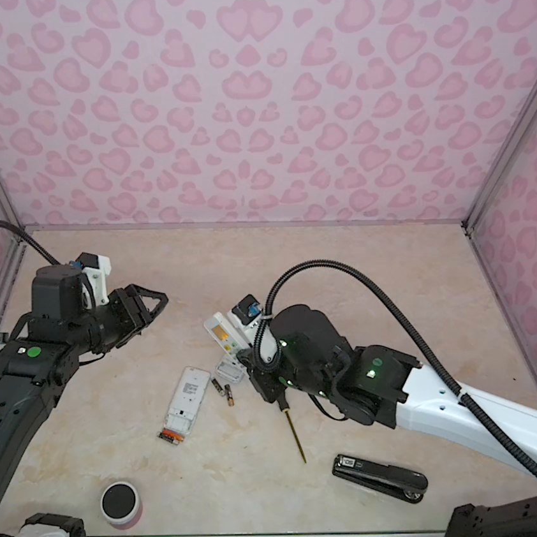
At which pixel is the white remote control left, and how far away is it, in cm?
(191, 389), 92.7 cm
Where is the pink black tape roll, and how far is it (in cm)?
(120, 504), 76.6 cm
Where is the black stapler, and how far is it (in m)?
(408, 485), 0.794 m
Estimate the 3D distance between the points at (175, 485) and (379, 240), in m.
0.76
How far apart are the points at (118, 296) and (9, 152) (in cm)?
60.4
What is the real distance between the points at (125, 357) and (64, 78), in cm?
57.8
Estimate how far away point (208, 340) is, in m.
0.78
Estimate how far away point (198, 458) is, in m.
0.86
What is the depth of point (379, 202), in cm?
122.5
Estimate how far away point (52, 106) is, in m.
1.00
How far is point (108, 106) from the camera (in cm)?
100.9
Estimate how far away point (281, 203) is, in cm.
121.7
